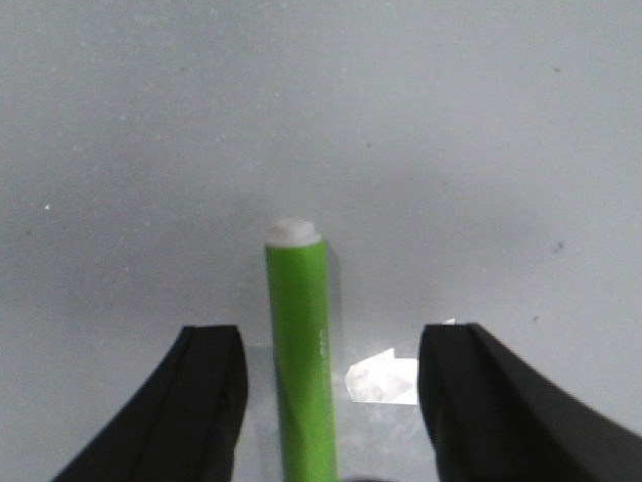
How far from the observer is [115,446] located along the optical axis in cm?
7.6

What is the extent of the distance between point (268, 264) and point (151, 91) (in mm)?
57

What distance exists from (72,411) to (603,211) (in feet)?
0.535

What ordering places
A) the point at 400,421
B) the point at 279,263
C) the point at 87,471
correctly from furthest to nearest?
the point at 400,421, the point at 279,263, the point at 87,471

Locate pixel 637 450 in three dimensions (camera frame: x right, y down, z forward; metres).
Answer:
(0.043, 0.028, 0.069)

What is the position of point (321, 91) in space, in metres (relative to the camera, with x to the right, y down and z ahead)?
(0.000, -0.041, 0.137)

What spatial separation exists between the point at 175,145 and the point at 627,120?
0.410ft

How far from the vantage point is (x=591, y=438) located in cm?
7.2

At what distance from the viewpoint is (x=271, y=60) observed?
0.445 feet

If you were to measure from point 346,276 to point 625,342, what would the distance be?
0.084 m

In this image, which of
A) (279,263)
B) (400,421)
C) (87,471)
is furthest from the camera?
(400,421)

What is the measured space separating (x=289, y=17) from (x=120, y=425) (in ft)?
0.348

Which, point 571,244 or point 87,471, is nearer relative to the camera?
point 87,471

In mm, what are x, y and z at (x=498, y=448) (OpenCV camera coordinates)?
(27, 31, 78)

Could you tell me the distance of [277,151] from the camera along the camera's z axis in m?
0.139

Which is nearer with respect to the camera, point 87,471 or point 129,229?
point 87,471

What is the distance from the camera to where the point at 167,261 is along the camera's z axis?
0.468 ft

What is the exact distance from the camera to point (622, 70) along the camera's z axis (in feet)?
0.453

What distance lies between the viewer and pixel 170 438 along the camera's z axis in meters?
0.078

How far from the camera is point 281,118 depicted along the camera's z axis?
0.138 metres

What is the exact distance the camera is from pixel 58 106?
13.6 centimetres

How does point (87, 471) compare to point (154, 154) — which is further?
point (154, 154)

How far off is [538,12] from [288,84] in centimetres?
7.0
